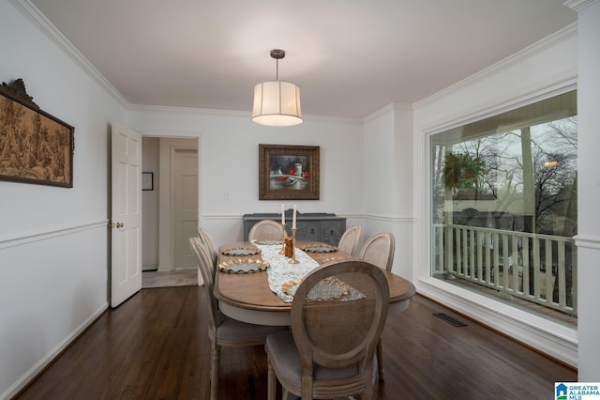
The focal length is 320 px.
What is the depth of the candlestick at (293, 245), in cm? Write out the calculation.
Edge pixels: (294, 225), (293, 264)
True size ≈ 27.5 cm
Size in the image = √((294 - 293)² + (264 - 225)²) = 39 px
Distance from the camera = focal length × true size / size in the image = 320 × 27.5 / 39 = 225.6 cm
